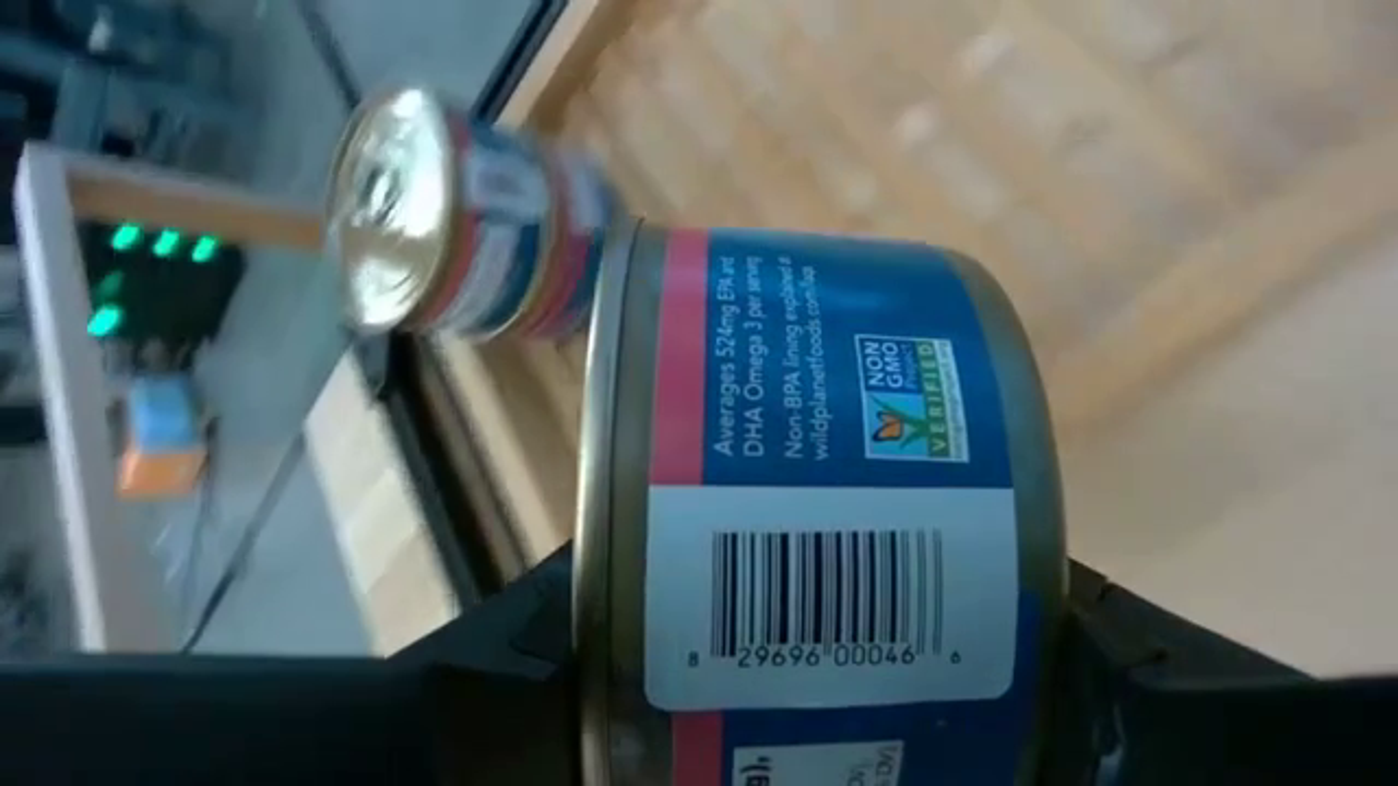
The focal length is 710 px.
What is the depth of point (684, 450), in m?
0.068
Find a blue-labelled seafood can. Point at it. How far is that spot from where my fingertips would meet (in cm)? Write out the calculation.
Where the fingertips would meet: pixel (770, 523), depth ≈ 11.0 cm
Blue-labelled seafood can: pixel (820, 437), depth ≈ 6.9 cm
Ahead = object depth - fingertip depth = 6.9 - 11.0 = -4.1 cm
Right of the fingertips ≈ 0.1 cm
Down from the fingertips ≈ -1.5 cm
Distance = sqrt(ahead^2 + right^2 + down^2) = sqrt((-4.1)^2 + 0.1^2 + (-1.5)^2) = 4.4 cm
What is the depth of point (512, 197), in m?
0.228
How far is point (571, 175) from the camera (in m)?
0.257
